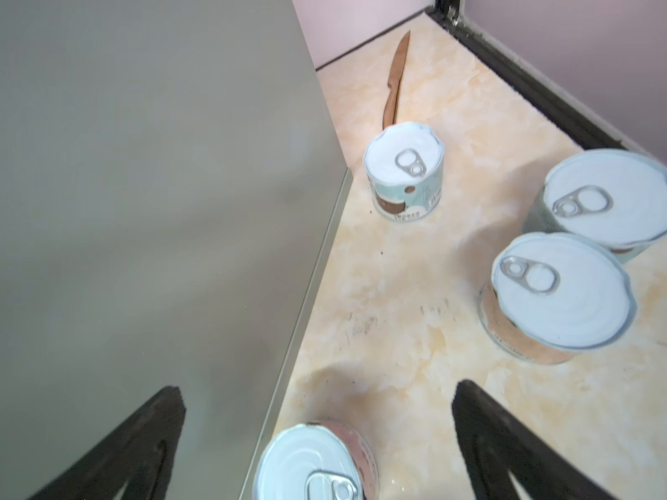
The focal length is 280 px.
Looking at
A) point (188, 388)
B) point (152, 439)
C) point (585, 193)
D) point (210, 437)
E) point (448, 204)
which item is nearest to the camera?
point (152, 439)

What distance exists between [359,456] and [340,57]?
1.815ft

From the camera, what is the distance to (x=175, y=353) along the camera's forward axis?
5.67 inches

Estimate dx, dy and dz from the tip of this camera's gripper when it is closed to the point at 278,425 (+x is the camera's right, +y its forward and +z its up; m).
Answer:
(-0.044, 0.162, -0.102)

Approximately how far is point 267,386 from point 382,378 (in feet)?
0.325

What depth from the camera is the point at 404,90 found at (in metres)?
0.393

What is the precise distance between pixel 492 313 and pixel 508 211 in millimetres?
118

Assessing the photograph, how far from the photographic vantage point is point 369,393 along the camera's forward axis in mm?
252

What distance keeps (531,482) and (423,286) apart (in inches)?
8.41

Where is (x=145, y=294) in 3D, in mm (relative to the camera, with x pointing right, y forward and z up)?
(-86, 123, -19)

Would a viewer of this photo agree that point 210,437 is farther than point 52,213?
Yes

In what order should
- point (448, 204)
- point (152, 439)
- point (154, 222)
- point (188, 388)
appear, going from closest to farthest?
point (152, 439), point (154, 222), point (188, 388), point (448, 204)

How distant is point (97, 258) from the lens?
10.2 centimetres

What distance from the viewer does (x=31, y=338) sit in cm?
8.8

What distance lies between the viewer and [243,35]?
6.09 inches

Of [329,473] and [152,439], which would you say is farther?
[329,473]

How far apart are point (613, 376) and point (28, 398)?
327 mm

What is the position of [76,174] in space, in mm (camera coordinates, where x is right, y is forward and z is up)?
(-90, 91, 25)

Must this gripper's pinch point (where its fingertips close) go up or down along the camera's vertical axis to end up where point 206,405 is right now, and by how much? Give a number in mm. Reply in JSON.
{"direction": "down", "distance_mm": 43}

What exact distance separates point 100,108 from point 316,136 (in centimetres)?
18.2

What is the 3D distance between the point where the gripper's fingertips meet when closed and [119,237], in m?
0.096

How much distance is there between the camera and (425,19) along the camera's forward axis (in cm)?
44.7

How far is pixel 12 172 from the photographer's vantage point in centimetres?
7.7

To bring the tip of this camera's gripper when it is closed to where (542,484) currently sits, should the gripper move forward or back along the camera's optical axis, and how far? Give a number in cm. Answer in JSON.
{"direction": "back", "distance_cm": 3.2}

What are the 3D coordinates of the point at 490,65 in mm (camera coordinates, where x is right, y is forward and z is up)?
(217, 394, 242)

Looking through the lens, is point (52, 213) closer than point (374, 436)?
Yes

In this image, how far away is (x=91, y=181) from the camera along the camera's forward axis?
0.315ft
